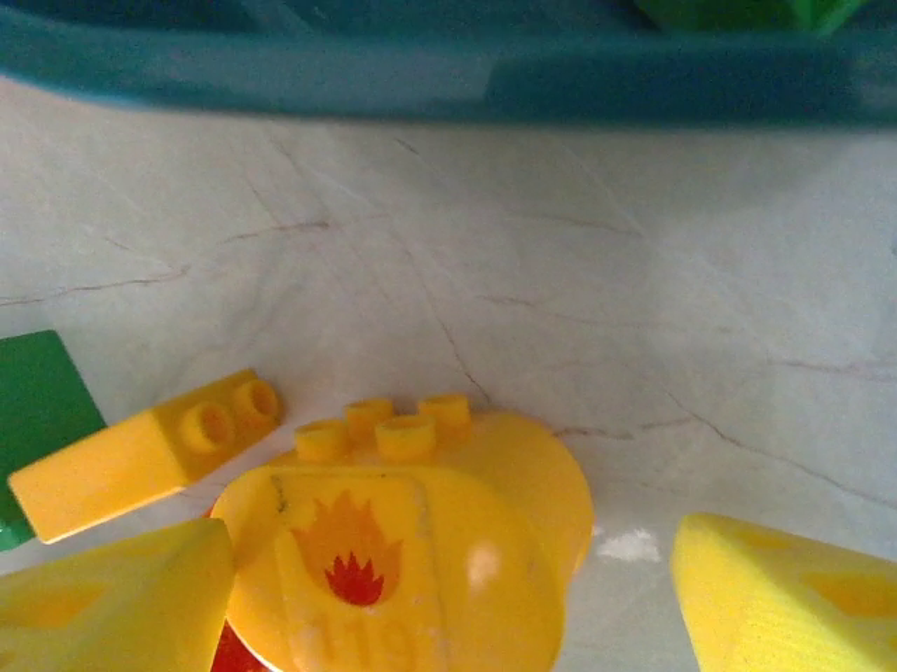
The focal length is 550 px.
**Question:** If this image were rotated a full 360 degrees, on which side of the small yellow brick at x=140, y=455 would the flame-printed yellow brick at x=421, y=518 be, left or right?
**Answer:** right

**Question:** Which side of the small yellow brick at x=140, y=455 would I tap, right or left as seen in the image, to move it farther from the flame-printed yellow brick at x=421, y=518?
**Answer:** right

